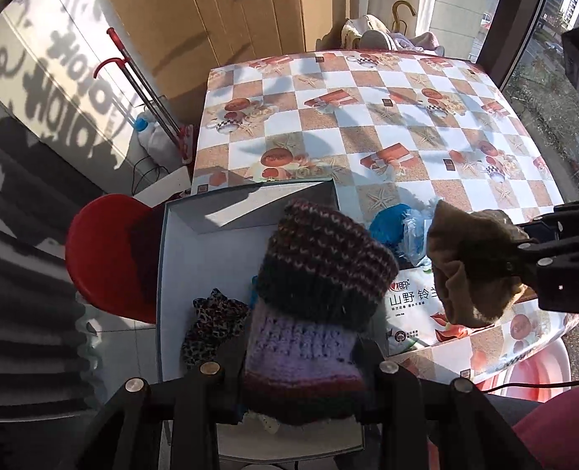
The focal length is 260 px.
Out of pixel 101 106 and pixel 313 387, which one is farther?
pixel 101 106

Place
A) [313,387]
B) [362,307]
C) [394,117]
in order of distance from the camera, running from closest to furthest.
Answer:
[313,387] → [362,307] → [394,117]

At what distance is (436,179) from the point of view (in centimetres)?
37.3

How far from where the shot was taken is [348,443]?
0.577 ft

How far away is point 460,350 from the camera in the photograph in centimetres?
26.9

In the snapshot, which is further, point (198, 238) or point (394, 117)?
point (394, 117)

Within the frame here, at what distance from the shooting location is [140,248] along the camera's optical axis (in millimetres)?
610

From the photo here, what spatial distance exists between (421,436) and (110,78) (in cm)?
131.0

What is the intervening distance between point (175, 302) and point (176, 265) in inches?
1.78

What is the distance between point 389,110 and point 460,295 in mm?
436

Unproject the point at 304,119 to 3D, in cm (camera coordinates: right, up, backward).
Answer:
(2.5, 21.4, -44.2)

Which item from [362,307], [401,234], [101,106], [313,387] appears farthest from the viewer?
[101,106]

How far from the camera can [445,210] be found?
0.127 m

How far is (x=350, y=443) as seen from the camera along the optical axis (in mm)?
175

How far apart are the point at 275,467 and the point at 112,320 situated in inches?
36.10

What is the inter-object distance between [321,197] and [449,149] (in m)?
0.295

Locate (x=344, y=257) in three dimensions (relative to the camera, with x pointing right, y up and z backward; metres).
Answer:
(0.016, -0.007, -0.076)

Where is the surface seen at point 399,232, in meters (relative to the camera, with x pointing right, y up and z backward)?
(0.129, 0.004, -0.284)

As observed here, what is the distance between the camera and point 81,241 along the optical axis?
0.448 m

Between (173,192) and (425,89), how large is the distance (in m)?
0.838

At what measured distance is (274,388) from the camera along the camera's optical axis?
0.193 feet

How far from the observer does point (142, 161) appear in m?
1.005

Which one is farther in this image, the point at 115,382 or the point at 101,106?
the point at 115,382
